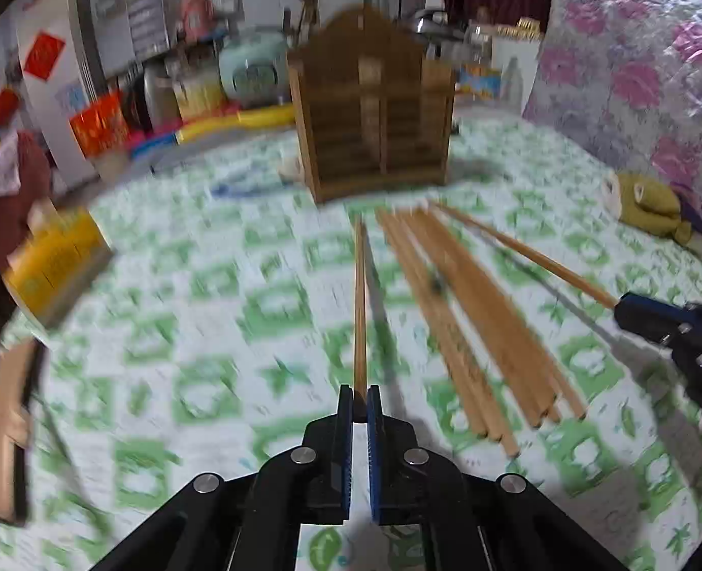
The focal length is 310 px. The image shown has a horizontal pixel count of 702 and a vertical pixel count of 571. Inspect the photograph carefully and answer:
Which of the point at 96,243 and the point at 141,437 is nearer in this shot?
the point at 141,437

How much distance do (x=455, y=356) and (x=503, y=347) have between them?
32 mm

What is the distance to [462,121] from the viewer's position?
1.648ft

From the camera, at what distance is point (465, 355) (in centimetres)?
16.5

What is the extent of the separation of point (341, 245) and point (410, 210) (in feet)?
0.254

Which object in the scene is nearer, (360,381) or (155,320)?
(360,381)

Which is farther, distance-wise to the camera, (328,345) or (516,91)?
(516,91)

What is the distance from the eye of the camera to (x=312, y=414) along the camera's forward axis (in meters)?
0.148

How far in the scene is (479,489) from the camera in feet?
0.195

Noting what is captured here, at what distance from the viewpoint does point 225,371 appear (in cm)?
16.7

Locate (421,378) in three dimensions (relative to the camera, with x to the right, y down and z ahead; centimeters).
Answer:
(3.8, 5.0, 16.0)

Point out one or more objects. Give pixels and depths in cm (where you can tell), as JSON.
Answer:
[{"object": "holder", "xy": [374, 118], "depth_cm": 25.2}, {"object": "cloth", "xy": [206, 326], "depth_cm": 19.1}, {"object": "yellow tissue pack", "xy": [54, 271]}]

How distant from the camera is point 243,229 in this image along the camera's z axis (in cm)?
27.0

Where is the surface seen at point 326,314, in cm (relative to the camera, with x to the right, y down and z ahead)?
(-1.5, 1.8, 19.6)

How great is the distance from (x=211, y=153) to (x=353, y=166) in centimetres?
32.8

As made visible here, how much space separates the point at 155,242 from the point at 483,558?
0.340 meters

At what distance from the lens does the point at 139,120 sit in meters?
0.704

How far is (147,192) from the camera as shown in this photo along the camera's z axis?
38.5 centimetres
